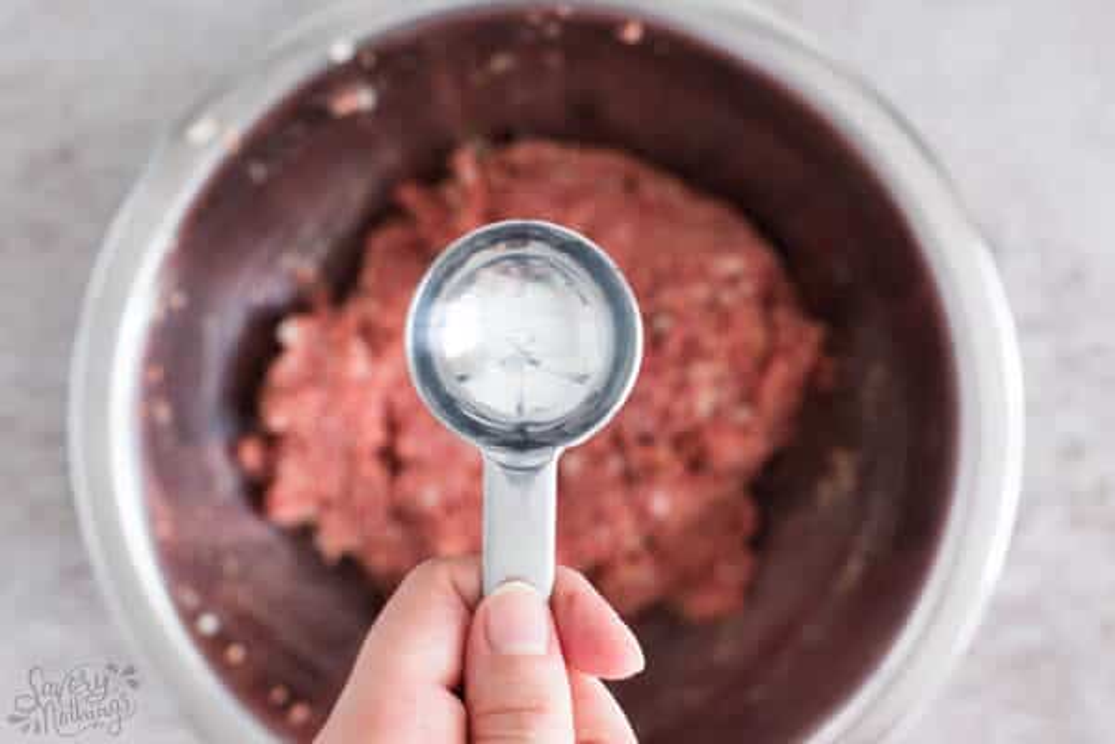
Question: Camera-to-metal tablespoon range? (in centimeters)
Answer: around 32.8 cm

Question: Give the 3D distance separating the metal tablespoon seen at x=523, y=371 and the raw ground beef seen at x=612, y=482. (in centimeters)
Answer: around 9.2 cm

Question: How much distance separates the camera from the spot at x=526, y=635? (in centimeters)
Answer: around 30.6 cm

